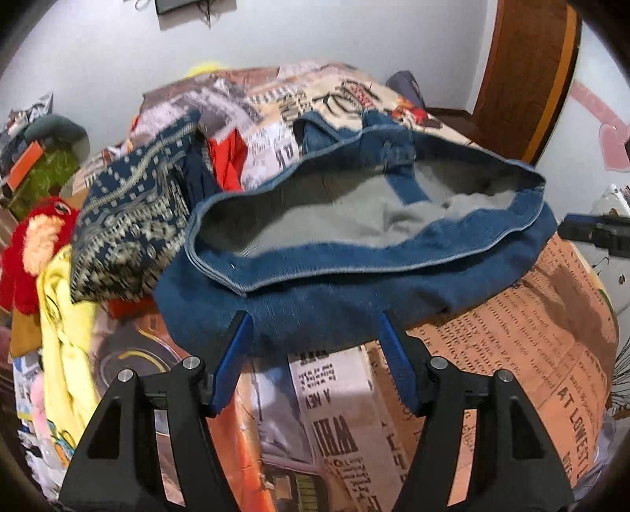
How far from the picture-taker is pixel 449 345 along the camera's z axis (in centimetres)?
16.2

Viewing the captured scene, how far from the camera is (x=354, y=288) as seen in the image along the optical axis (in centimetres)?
15.3

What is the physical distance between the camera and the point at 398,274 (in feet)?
0.502

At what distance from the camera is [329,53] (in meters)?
1.082

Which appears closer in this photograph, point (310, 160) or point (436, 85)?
point (310, 160)

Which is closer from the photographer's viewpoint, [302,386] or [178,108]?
[302,386]

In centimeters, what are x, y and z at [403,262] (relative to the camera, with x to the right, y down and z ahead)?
(5.8, 0.6, 15.2)

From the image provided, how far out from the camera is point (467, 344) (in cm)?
15.9

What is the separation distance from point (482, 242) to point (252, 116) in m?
0.528

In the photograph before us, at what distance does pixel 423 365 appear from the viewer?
7.1 cm

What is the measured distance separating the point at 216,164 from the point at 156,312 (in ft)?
0.708

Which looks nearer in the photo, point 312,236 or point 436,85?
point 312,236

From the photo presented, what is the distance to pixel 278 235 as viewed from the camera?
192mm

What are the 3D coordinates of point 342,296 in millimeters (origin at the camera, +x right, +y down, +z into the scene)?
(17, 27, 152)

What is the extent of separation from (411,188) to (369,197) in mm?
63

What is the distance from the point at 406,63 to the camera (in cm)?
121.8

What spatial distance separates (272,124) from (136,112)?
1214 mm

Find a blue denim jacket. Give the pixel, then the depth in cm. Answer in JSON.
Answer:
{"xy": [335, 307], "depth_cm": 15.3}

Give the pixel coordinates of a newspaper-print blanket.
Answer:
[551, 335]
